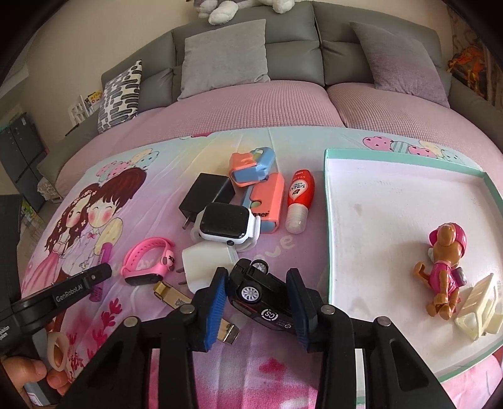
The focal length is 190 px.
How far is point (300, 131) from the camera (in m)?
0.297
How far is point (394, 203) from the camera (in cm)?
16.7
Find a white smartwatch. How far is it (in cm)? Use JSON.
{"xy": [228, 225], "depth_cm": 14.7}
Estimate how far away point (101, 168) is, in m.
0.389
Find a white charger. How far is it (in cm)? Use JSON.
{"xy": [204, 266], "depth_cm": 14.5}
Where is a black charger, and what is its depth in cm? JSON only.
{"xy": [209, 192], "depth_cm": 19.5}
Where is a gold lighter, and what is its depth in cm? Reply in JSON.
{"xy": [176, 297], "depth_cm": 13.8}
